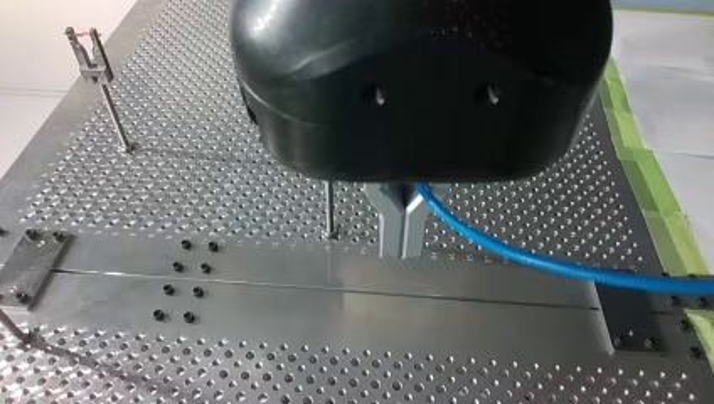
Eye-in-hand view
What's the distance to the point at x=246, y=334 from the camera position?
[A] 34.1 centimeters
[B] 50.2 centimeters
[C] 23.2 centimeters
[B]
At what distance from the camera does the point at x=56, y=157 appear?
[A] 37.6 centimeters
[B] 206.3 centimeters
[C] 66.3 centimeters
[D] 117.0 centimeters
[C]
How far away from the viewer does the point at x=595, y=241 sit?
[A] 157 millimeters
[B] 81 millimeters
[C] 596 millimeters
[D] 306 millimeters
[C]
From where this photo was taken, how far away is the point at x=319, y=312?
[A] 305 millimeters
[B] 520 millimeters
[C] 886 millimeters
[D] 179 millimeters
[B]
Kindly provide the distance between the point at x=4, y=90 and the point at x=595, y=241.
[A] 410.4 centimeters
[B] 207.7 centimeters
[B]
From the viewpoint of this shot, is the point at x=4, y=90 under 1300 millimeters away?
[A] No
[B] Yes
[A]
